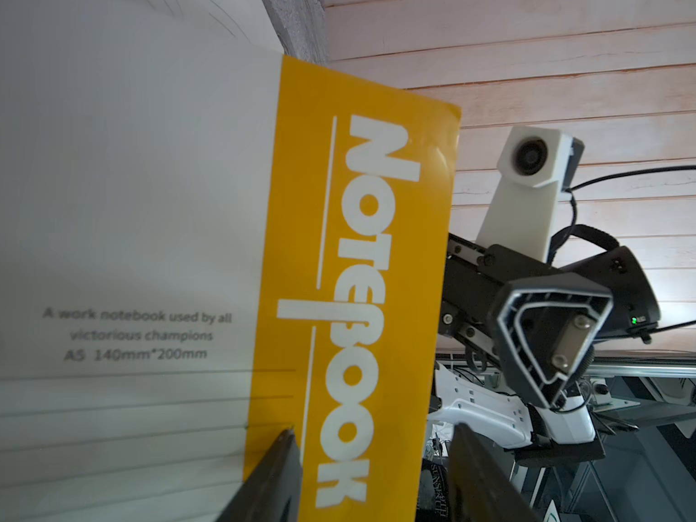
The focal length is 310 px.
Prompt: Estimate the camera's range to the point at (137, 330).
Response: About 0.078 m from the camera.

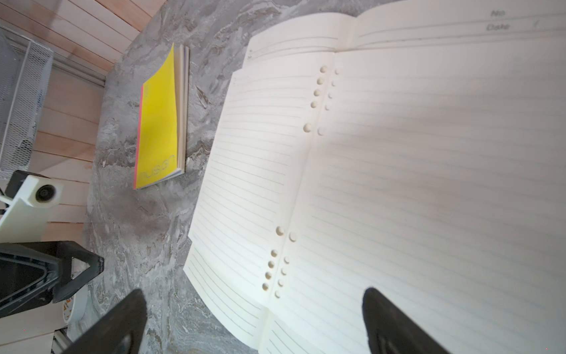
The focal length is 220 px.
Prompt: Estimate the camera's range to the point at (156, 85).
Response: About 0.404 m from the camera.

